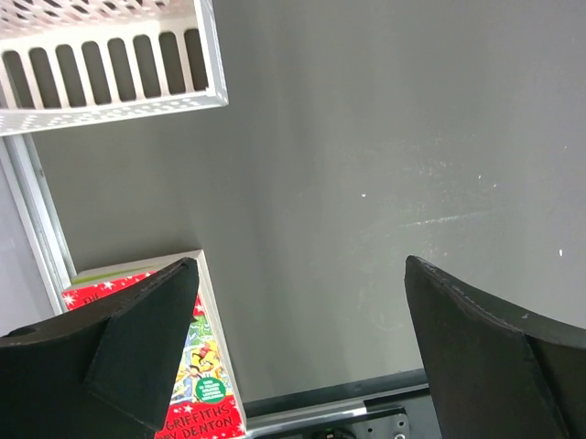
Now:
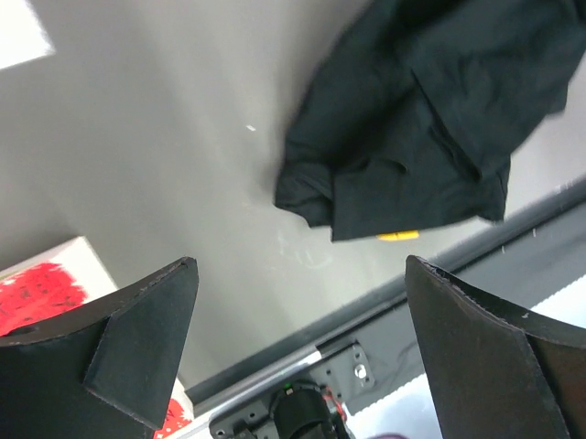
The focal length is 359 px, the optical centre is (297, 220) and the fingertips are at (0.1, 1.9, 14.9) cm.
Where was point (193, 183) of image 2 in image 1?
[303, 230]
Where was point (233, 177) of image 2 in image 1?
[337, 234]
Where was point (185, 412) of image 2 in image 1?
[241, 423]
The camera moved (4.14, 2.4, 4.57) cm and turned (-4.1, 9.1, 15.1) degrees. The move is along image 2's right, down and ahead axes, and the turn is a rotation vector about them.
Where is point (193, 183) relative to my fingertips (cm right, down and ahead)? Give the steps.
Same point in image 1: (303, 230)
Lens distortion: small
With the camera's turn undone = (303, 230) rotated by (4.1, -9.1, -15.1) degrees = (245, 210)
Shift in x = 245 − 193 = 52 px
Pixels from centre = 245 − 297 = -52 px
Depth = (focal length × move right − pixels from centre × move ahead) / shift = (359 × 4.14 − (-52) × 4.57) / 52 = (1486.26 − (-237.64)) / 52 = 1723.9 / 52 = 33.2 cm
Right of the camera = (x − centre x) × depth / focal length = (193 − 297) × 33.2 / 359 = -9.6 cm
Down from the camera = (y − centre y) × depth / focal length = (183 − 220) × 33.2 / 359 = -3.4 cm
From the fingertips = (right, down, depth) − fingertips = (-9.6, -3.4, 33.2) − (0.1, 1.9, 14.9) = (-9.7, -5.3, 18.3) cm
Between the fingers? no
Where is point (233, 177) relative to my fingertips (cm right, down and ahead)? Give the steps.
Same point in image 1: (337, 234)
Lens distortion: small
With the camera's turn undone = (337, 234) rotated by (4.1, -9.1, -15.1) degrees = (279, 205)
Shift in x = 279 − 233 = 46 px
Pixels from centre = 279 − 297 = -18 px
Depth = (focal length × move right − pixels from centre × move ahead) / shift = (359 × 4.14 − (-18) × 4.57) / 46 = (1486.26 − (-82.26)) / 46 = 1568.52 / 46 = 34.1 cm
Right of the camera = (x − centre x) × depth / focal length = (233 − 297) × 34.1 / 359 = -6.1 cm
Down from the camera = (y − centre y) × depth / focal length = (177 − 220) × 34.1 / 359 = -4.1 cm
From the fingertips = (right, down, depth) − fingertips = (-6.1, -4.1, 34.1) − (0.1, 1.9, 14.9) = (-6.2, -6.0, 19.2) cm
Between the fingers? no
